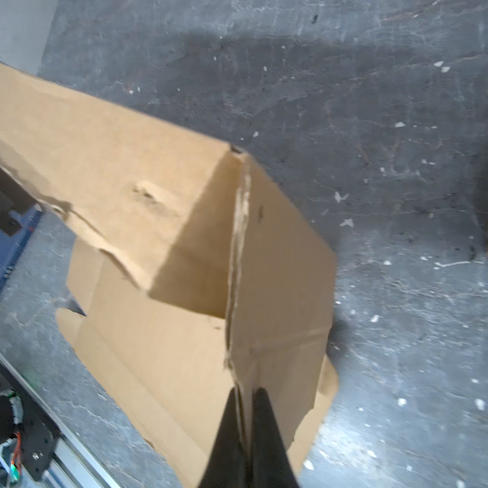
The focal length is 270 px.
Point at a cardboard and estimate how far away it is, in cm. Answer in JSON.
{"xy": [141, 171], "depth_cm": 8.4}
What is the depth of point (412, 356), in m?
0.217
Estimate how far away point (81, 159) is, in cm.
10.0
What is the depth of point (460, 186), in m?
0.215
